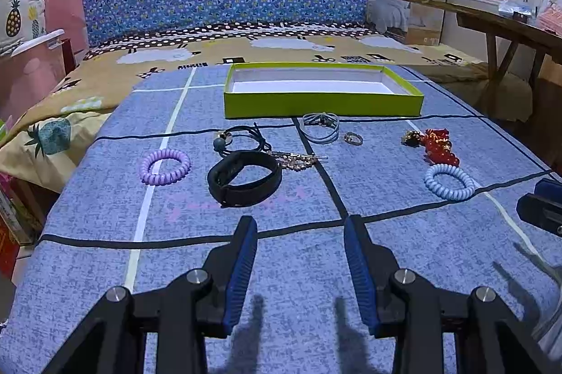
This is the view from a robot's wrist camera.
the black wristband @ (x=248, y=194) width	6.2 cm.
the blue sheet @ (x=299, y=361) depth from viewpoint	11.5 cm.
closest between the purple coil @ (x=148, y=177) and the lime-green box @ (x=334, y=81)	The purple coil.
